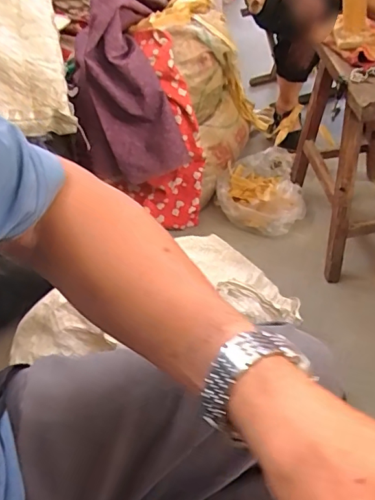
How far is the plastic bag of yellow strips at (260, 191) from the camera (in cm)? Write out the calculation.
Edge pixels: (270, 146), (269, 237)
True size: about 24.8 cm
Apparent size = sqrt((270 - 269)^2 + (237 - 146)^2) = 91 px
Focal length: about 470 px
Distance = focal length * true size / apparent size = 470 * 24.8 / 91 = 128.1 cm
